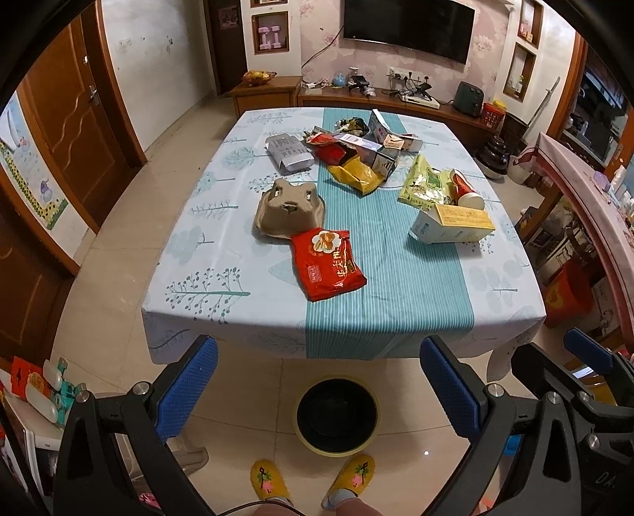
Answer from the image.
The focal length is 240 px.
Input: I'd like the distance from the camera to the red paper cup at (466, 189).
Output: about 35.6 centimetres
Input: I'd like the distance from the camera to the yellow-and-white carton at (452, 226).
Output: about 30.7 centimetres
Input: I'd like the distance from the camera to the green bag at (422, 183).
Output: about 39.7 centimetres
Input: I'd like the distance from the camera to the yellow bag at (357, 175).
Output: about 40.3 centimetres
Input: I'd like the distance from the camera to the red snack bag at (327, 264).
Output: about 31.0 centimetres
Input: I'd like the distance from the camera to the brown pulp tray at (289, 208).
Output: about 32.8 centimetres
